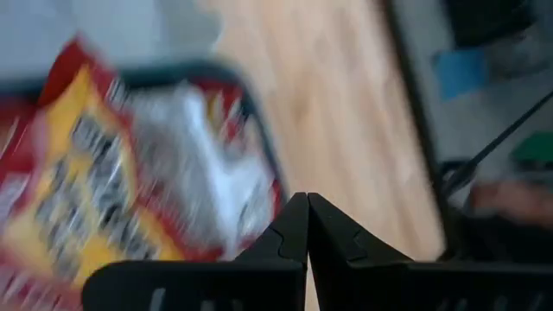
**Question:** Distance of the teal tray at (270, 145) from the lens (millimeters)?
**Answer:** 309 millimeters.

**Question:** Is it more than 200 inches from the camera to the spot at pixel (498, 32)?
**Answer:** No.

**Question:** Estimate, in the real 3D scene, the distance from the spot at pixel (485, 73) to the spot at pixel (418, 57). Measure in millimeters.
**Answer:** 1117 millimeters.

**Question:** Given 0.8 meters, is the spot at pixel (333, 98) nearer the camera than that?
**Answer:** Yes.

